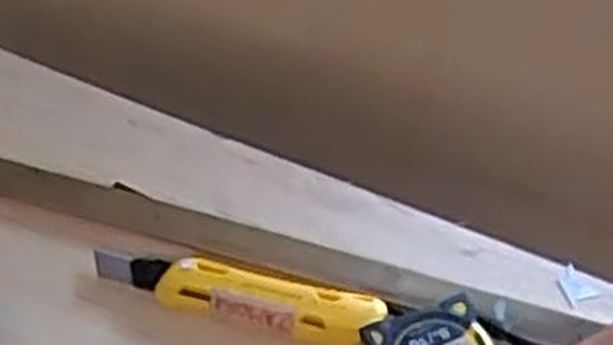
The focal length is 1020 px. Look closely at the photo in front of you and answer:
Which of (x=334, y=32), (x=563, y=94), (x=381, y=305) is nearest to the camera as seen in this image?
(x=381, y=305)

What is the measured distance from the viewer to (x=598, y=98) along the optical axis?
1.20 m

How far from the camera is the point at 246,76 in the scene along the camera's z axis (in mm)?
1396

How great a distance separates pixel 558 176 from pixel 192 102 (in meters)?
0.51

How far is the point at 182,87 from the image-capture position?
1400 mm

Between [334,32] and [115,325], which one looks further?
[334,32]

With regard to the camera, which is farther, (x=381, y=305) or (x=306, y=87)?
(x=306, y=87)

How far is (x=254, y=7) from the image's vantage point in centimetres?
130.5

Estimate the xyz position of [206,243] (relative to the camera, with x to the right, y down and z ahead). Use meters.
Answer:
(-0.060, 0.042, 0.613)

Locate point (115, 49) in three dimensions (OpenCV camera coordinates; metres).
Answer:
(-0.252, -0.163, 1.346)

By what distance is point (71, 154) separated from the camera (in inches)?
25.69

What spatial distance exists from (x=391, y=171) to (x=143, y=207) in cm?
65.8

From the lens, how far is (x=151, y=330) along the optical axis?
0.59 metres

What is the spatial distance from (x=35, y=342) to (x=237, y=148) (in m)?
0.18

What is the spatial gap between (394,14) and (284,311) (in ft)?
2.72

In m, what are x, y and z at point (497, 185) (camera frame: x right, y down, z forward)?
(0.235, 0.016, 1.242)

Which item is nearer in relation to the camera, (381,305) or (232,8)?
(381,305)

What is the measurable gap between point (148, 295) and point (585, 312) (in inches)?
10.11

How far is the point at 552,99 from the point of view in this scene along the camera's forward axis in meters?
1.21

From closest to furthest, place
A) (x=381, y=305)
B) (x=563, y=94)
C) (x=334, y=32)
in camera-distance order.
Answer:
(x=381, y=305) < (x=563, y=94) < (x=334, y=32)

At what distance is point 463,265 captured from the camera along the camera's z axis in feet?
2.02

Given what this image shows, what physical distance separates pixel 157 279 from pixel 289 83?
32.92 inches

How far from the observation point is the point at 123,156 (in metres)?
0.66
